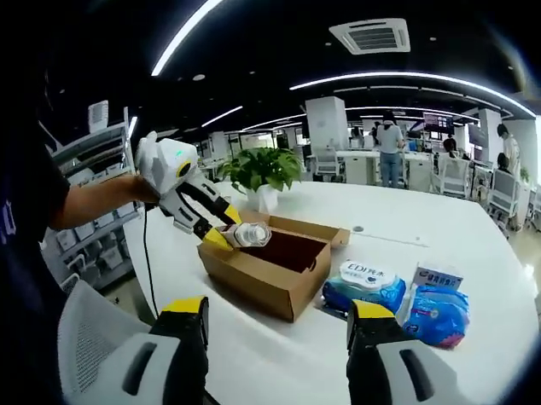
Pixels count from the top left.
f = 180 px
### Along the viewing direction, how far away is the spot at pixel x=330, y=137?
About 503 centimeters

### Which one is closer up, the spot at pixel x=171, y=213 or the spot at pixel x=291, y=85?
The spot at pixel x=171, y=213

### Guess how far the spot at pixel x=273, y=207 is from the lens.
About 87 centimeters

